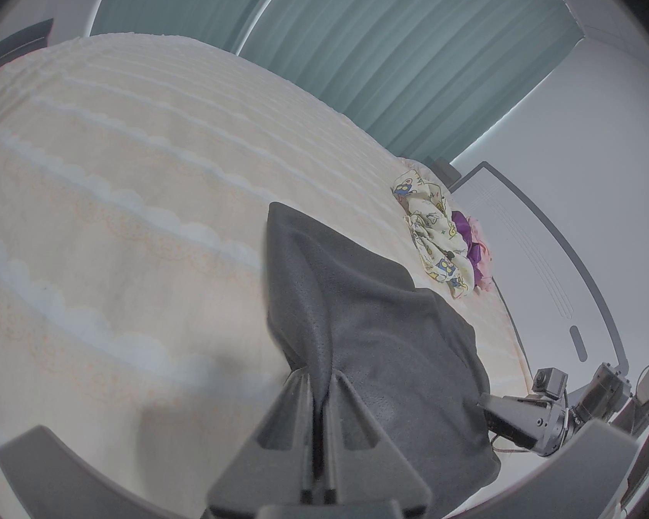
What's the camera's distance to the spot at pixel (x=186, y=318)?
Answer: 3.3 inches.
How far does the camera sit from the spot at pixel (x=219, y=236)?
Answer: 4.8 inches.
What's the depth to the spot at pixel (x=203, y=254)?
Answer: 4.3 inches.
